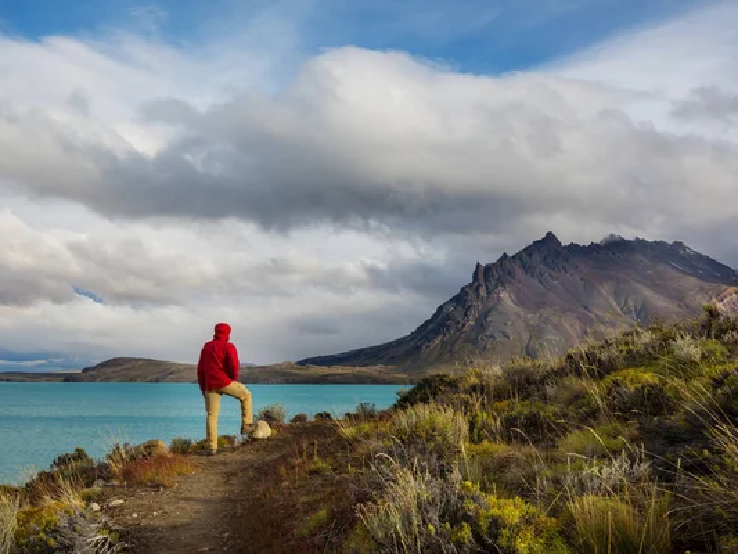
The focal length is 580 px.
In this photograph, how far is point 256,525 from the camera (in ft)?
27.4

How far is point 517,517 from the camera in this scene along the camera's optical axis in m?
4.45

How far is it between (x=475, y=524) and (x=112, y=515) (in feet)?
23.7

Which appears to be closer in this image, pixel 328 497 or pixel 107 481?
pixel 328 497

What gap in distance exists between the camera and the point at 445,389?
1632 centimetres

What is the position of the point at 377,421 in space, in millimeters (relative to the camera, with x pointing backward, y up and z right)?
(-14644, -3641, 205)

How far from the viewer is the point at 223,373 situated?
50.4 feet

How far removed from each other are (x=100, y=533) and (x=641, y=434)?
7209 mm

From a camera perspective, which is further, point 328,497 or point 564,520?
point 328,497

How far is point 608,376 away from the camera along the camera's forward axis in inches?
426

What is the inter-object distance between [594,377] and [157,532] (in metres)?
8.92

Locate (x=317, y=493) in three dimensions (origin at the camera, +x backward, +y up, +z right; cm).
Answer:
(-924, -345, -82)

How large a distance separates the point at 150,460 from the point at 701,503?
38.2 feet

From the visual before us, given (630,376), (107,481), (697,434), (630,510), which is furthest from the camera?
(107,481)

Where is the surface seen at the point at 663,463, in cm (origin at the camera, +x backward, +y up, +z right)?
(-627, -199, 314)

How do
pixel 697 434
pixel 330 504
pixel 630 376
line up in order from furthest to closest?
pixel 630 376 → pixel 330 504 → pixel 697 434

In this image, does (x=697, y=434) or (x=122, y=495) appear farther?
(x=122, y=495)

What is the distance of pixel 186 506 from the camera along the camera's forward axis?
10269 mm

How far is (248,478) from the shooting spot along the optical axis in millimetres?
12344

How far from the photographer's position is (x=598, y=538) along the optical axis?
14.7 ft

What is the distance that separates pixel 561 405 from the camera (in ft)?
34.3

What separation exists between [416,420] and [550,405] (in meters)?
2.54

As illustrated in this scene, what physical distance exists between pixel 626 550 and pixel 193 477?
10.4 m
